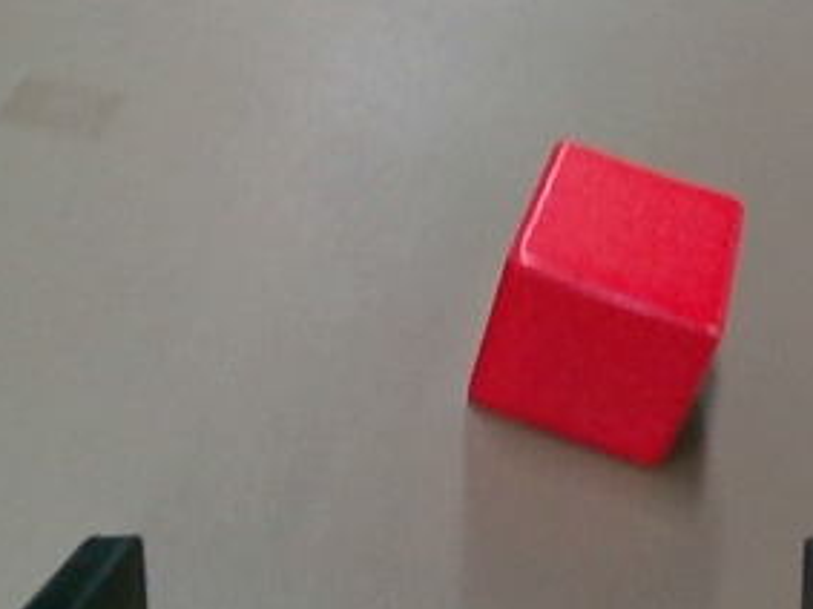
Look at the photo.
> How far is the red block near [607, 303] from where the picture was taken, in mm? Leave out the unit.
242
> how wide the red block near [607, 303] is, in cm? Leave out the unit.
5.0
